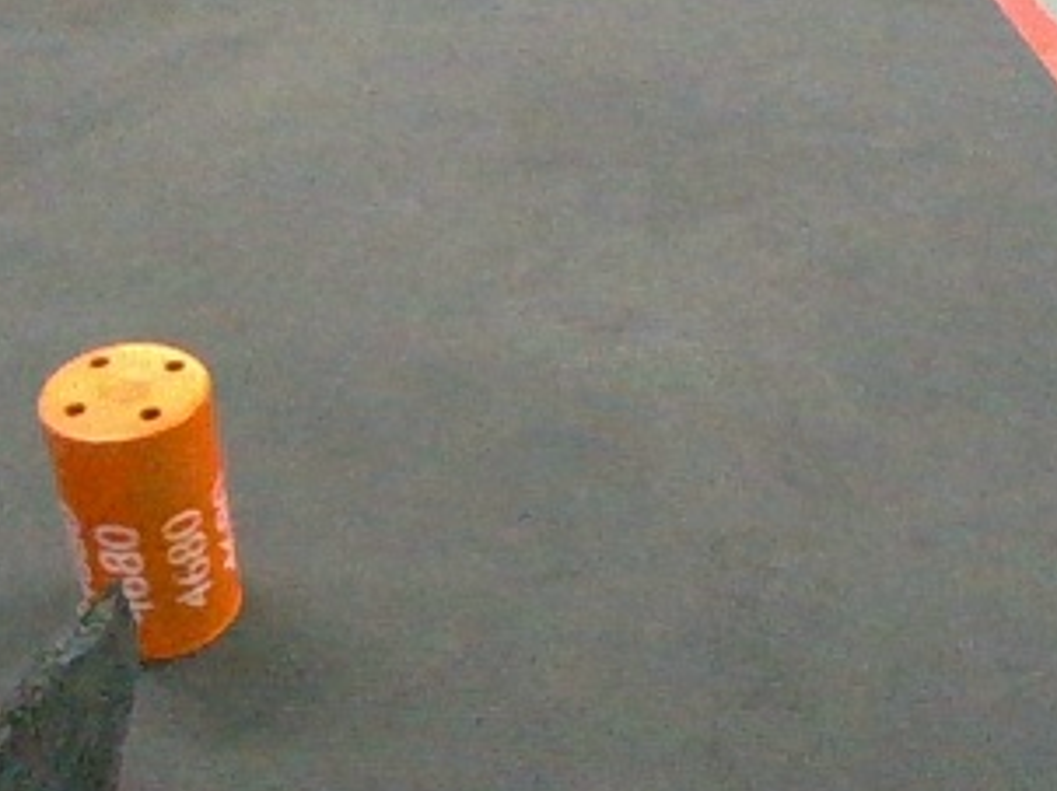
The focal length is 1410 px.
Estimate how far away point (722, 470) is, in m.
0.489
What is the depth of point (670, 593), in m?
0.433
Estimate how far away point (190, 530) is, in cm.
38.5
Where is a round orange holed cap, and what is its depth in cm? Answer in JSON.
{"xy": [124, 411], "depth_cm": 37.0}
